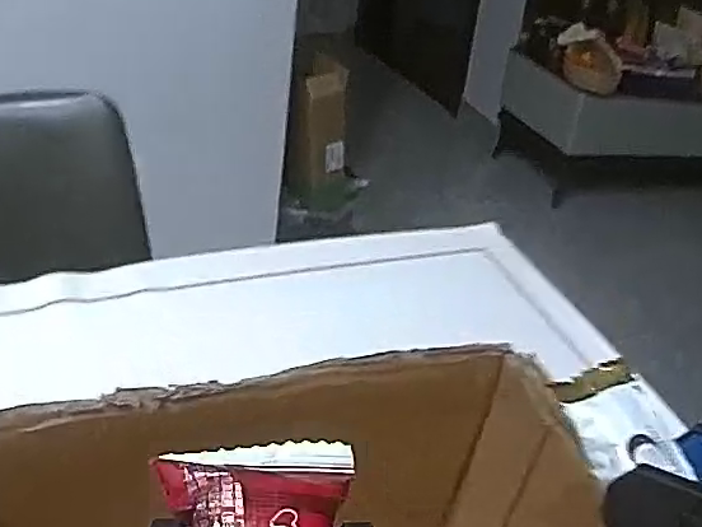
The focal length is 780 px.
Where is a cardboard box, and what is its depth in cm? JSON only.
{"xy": [316, 145], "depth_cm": 149.1}
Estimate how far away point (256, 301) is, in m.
0.569
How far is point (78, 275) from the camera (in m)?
0.576
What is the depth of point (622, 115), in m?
2.117
